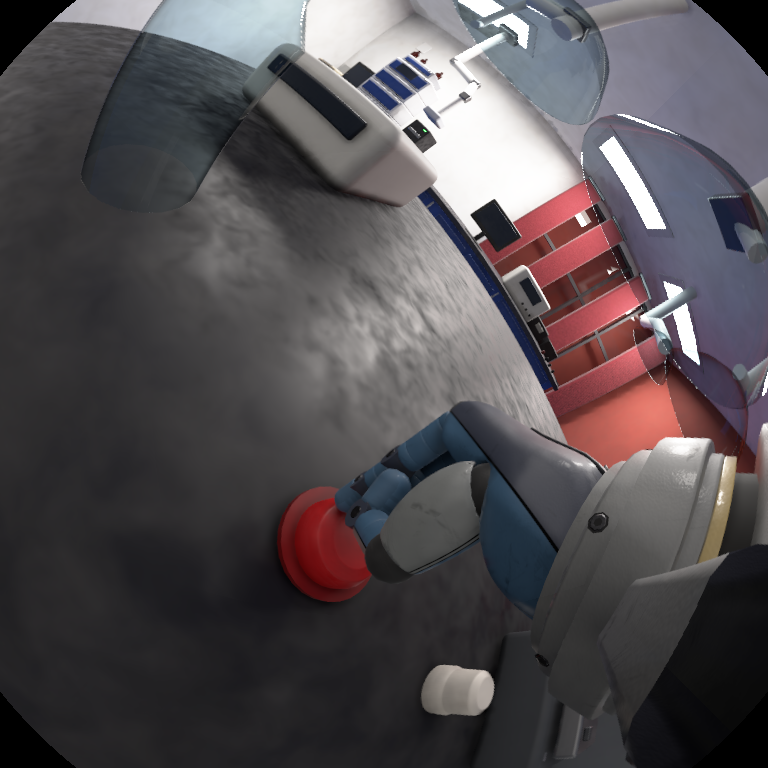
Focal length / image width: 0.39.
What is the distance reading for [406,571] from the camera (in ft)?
0.255

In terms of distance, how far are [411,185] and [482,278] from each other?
260.2 cm

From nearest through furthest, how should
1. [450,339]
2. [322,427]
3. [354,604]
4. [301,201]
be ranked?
1. [354,604]
2. [322,427]
3. [301,201]
4. [450,339]

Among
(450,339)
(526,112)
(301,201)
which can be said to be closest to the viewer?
(301,201)

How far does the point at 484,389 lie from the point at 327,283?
35.5 cm

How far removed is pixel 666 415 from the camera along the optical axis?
312.4cm

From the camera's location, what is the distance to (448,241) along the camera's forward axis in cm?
114.1

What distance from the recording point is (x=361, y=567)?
132 mm

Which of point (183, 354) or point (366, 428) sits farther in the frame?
point (366, 428)

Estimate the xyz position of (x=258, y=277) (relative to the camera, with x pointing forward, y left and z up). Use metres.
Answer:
(0.201, 0.095, 0.081)

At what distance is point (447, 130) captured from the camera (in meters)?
3.554

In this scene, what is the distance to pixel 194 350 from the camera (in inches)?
5.47

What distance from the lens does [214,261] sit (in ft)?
0.566

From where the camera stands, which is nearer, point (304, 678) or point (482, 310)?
point (304, 678)

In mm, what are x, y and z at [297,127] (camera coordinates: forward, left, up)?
(340, 141, 417)

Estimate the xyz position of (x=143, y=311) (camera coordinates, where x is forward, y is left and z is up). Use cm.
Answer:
(12.0, 13.0, 3.9)

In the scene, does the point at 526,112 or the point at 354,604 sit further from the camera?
the point at 526,112

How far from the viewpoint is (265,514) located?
0.132 meters

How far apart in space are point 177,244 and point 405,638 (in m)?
0.309

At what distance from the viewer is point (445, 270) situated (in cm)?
74.7

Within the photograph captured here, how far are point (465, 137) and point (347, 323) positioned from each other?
5.308 meters

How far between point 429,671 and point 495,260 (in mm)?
4719

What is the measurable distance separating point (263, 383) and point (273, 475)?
2.19 inches
